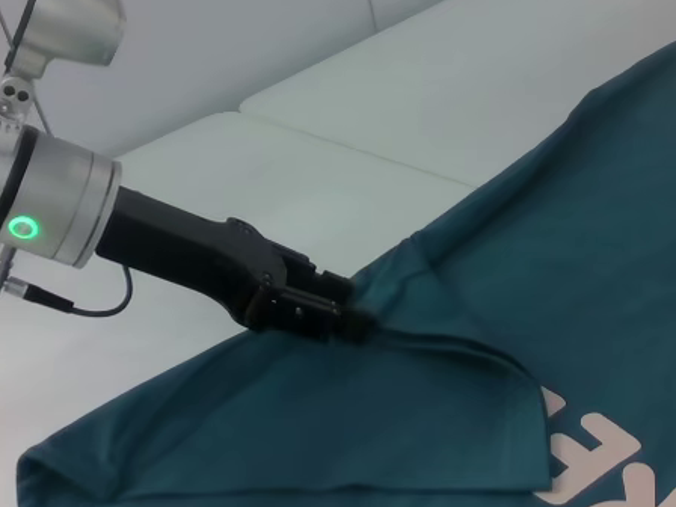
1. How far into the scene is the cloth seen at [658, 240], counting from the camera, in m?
Somewhere near 0.53 m.
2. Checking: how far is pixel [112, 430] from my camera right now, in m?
Maybe 0.49 m.
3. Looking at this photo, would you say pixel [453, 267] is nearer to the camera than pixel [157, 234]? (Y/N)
N.
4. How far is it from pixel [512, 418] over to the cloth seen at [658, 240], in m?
Around 0.17 m, point to point.
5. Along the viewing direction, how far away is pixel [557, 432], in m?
Around 0.42 m.
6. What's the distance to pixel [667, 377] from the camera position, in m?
Looks like 0.44 m.
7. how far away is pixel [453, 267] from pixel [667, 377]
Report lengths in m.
It comes to 0.16 m.
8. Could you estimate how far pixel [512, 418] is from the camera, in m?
Estimated at 0.44 m.
